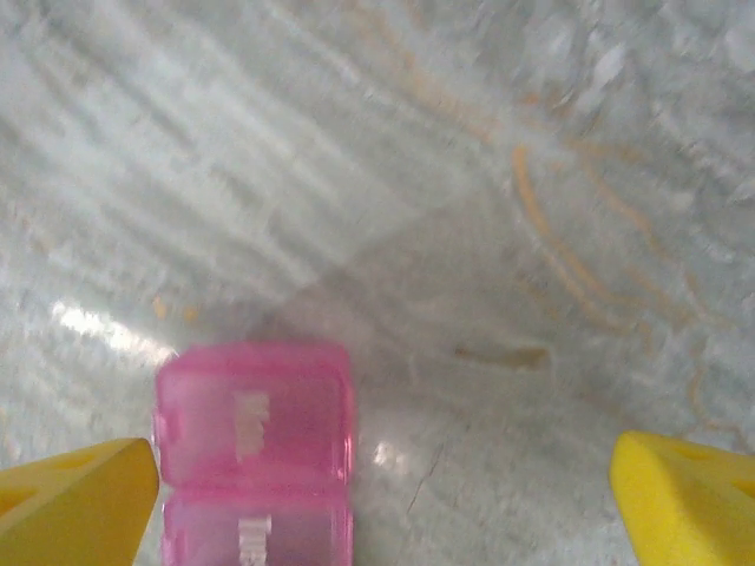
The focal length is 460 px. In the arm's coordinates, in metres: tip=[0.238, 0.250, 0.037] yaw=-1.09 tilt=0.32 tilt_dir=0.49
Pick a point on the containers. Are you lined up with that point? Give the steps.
Containers: at (254, 453)
Spot straight below the gripper: (383, 413)
Offset right in the image ≈ -0.027 m
Offset up in the image ≈ 0.000 m
Image right, in the arm's axes = (cos(yaw), sin(yaw)) = (cos(-1.09), sin(-1.09)) = (0.462, -0.887)
Image up, in the arm's axes = (-sin(yaw), cos(yaw)) = (0.887, 0.462)
Move = offset right × image right + offset up × image up = -0.027 × (0.462, -0.887) + 0.000 × (0.887, 0.462) = (-0.012, 0.024) m
New position = tip + move = (0.238, 0.250) + (-0.012, 0.024) = (0.226, 0.274) m
Distance to move = √((-0.012)² + 0.024²) = 0.027 m
Lined up (within 0.02 m)? 0.027 ≥ 0.02, so no
